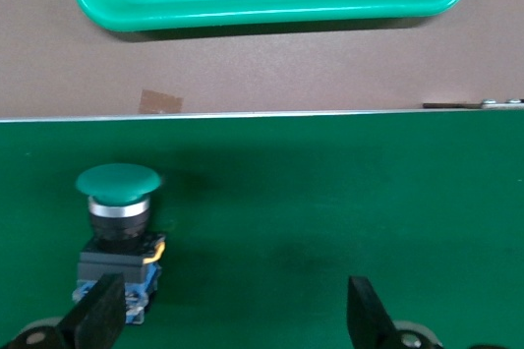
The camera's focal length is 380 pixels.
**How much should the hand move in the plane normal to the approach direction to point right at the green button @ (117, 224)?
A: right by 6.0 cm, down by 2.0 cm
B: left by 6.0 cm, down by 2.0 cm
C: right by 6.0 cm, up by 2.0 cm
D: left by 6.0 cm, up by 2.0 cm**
D

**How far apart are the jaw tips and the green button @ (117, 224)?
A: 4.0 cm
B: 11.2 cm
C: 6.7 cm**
C

